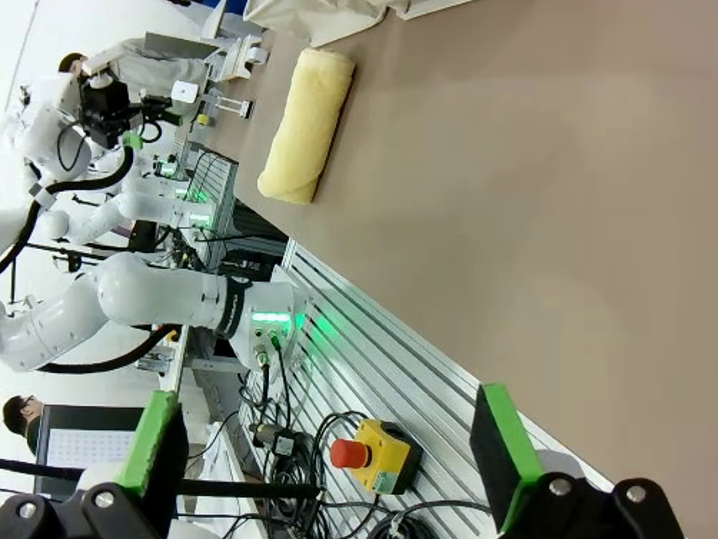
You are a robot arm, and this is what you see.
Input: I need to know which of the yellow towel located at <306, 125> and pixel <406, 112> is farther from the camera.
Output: the yellow towel located at <306, 125>
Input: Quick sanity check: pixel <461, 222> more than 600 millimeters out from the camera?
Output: no
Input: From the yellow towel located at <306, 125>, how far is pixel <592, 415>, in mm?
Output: about 511 millimeters
